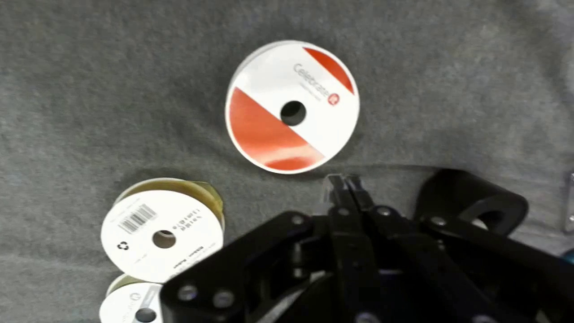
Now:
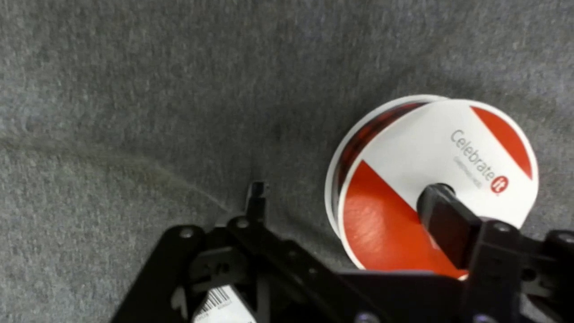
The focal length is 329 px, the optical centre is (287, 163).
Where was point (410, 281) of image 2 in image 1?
on the gripper
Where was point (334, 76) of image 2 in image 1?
[200, 65]
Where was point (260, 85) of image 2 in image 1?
[153, 78]
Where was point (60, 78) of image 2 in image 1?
[30, 93]
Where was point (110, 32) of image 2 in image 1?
[52, 61]
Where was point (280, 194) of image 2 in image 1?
[186, 144]
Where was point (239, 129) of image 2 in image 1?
[148, 107]
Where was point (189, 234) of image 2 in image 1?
on the gripper
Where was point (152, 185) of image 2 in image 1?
[103, 149]
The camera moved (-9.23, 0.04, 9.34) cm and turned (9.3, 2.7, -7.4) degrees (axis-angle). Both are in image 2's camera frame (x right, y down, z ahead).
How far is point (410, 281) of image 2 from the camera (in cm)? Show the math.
In image 1: it moves with the camera, so can't triangulate
Depth by eye ≈ 9.3 cm
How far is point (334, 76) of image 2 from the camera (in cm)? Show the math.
In image 1: (200, 65)
Lens distortion: small
Corrected for the turn = (200, 65) rotated by (-9.3, -2.7, 7.4) degrees = (196, 109)
Disparity in x = 196 - 334 = -138 px
Pixels from centre = 196 - 287 = -91 px
Depth = (focal length × move right - pixels from centre × move ahead) / disparity = (329 × (-9.23) - (-91) × 9.34) / (-138) = (-3036.67 - (-849.94)) / (-138) = -2186.73 / (-138) = 15.8 cm
